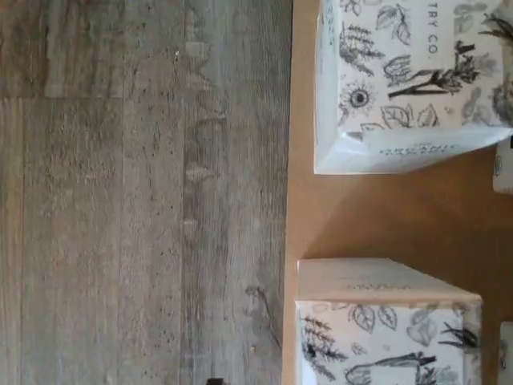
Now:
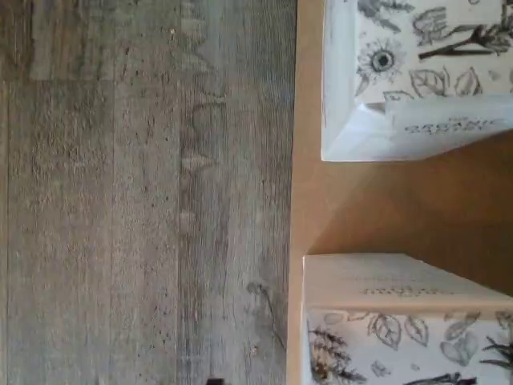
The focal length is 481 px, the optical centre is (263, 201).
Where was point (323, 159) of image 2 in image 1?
[315, 172]
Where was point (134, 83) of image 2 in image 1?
[141, 100]
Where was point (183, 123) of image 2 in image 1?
[186, 138]
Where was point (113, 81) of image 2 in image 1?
[122, 99]
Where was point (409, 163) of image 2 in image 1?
[393, 175]
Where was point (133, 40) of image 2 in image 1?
[141, 61]
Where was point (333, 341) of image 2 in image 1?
[320, 326]
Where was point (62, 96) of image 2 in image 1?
[74, 112]
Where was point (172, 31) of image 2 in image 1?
[177, 53]
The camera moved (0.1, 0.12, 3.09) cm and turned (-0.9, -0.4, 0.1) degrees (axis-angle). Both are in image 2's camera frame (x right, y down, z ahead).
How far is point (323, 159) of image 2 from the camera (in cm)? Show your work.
Match in image 1: (315, 172)
Lens distortion: small
Without the rotation = (315, 172) rotated by (0.9, 0.4, -0.1) degrees = (318, 164)
Parallax in x = 318 - 323 = -5 px, too small to triangulate
Depth ≈ 31.3 cm
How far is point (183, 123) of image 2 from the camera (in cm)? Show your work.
Match in image 1: (186, 138)
Lens distortion: small
Without the rotation = (186, 138) rotated by (0.9, 0.4, -0.1) degrees = (189, 131)
Parallax in y = 131 - 123 = 8 px, too small to triangulate
Depth ≈ 39.9 cm
